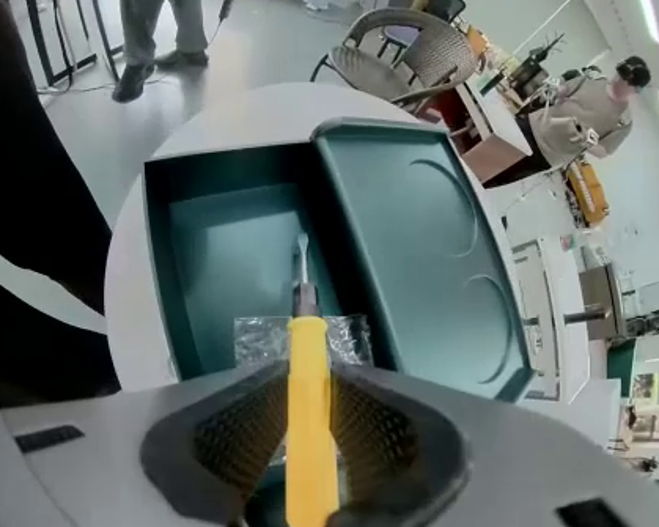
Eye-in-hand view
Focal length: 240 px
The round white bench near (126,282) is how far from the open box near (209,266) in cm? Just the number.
6.2

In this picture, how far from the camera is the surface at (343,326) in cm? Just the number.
16.0

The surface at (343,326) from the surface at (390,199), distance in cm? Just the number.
9.2

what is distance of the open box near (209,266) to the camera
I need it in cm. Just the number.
16.0

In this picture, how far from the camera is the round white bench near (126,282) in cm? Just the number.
13.5

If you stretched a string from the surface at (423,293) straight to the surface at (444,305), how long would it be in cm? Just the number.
2.0

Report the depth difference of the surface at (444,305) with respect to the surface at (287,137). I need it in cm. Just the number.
-6.2

